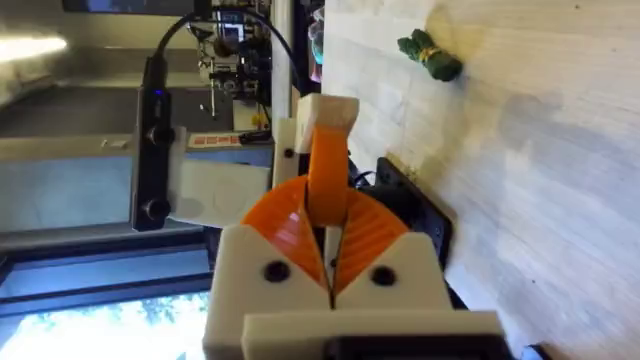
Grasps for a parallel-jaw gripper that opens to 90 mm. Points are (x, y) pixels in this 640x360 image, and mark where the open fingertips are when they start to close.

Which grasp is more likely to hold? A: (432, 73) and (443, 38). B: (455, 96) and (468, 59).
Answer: A

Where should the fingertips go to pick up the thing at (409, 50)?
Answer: [[427, 77], [441, 28]]

